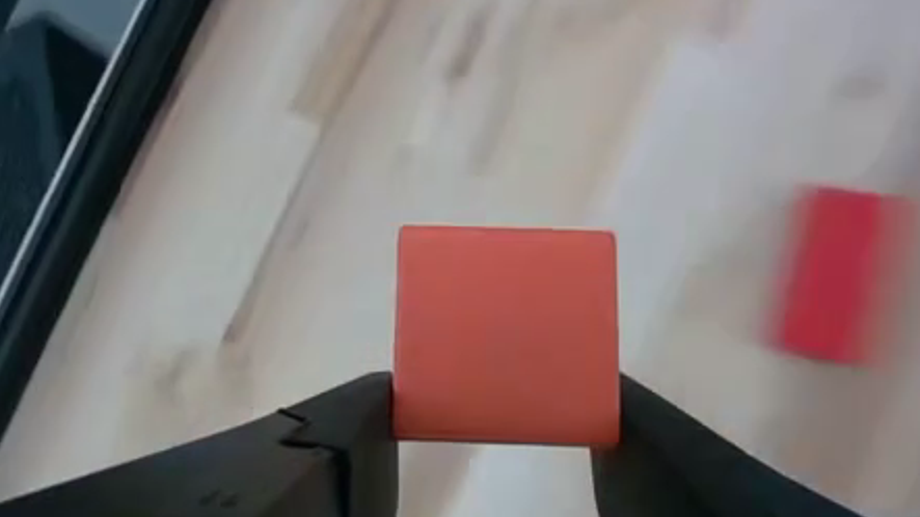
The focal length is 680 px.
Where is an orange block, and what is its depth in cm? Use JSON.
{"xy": [505, 370], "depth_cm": 8.8}
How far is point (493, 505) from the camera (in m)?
0.270
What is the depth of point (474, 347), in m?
0.089
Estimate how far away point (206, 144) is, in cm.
33.7
